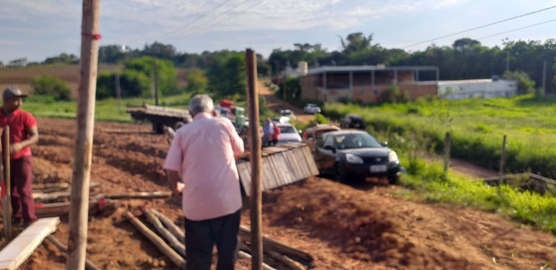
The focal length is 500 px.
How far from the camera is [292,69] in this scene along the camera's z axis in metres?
72.2

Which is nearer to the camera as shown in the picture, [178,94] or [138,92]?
[138,92]

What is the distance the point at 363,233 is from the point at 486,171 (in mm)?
14667

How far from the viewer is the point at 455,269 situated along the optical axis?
5660 millimetres

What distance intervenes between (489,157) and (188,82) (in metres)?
46.0

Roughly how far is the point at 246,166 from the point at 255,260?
501 cm

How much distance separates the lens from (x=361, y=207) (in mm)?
7875

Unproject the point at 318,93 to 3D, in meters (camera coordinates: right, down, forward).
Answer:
(4.39, -4.51, 54.56)

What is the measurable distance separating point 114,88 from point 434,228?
1786 inches

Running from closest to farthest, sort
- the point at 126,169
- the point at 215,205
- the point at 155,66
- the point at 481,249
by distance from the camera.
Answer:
1. the point at 215,205
2. the point at 481,249
3. the point at 126,169
4. the point at 155,66

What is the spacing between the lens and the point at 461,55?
175ft

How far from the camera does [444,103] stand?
18531mm

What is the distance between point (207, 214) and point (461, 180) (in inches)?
356

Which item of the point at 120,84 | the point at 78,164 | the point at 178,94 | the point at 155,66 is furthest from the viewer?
the point at 178,94

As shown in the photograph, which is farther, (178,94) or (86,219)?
(178,94)

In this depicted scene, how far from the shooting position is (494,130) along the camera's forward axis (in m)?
23.7

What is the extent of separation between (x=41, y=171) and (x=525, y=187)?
403 inches

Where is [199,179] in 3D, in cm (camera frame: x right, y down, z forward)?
(-60, 34, 383)

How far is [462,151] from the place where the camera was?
2250 cm

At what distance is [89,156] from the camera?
3111 mm

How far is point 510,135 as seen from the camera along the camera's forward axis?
20.1m

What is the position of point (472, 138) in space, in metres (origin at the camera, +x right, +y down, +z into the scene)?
(8.66, 0.14, 22.33)

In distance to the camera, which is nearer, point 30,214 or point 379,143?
point 30,214
